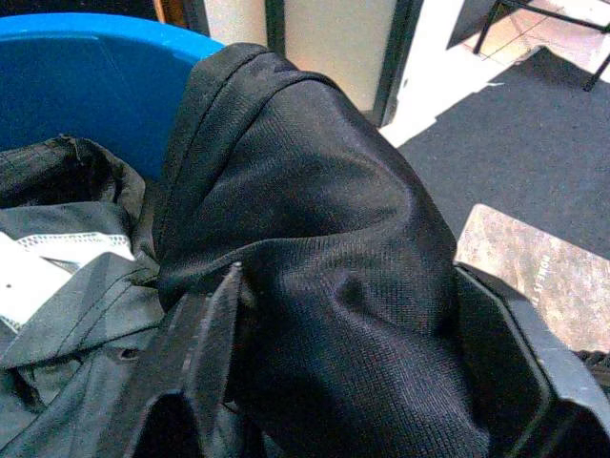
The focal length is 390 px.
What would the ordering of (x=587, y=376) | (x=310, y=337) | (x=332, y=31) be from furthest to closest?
(x=332, y=31), (x=310, y=337), (x=587, y=376)

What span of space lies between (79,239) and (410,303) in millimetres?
164

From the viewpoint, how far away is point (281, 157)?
4.74 inches

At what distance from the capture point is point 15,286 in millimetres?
162

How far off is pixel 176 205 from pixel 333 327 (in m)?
0.089

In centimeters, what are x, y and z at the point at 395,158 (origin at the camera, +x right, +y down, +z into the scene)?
(3.0, -2.2, 13.0)

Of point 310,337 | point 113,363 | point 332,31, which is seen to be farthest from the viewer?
point 332,31

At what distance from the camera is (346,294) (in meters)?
0.093

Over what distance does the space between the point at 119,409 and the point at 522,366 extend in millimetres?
72

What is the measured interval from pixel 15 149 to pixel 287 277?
187 millimetres

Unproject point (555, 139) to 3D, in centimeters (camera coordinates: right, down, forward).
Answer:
(68.5, -23.2, 105.4)

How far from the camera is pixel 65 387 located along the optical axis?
15.3 cm

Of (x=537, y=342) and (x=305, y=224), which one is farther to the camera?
(x=305, y=224)

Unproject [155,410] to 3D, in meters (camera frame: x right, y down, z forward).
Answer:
(-0.025, 0.031, 0.064)

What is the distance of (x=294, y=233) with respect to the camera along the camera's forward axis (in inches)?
4.44

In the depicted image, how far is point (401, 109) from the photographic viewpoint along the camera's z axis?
1086 millimetres

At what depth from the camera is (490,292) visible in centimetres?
9.0

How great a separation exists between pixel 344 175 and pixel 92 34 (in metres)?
0.144

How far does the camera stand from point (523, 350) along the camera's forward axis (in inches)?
2.89

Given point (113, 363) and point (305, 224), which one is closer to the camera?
point (305, 224)

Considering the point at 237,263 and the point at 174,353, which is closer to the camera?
the point at 174,353

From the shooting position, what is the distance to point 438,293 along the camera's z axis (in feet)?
0.334

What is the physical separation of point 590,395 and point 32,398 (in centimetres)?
19.2
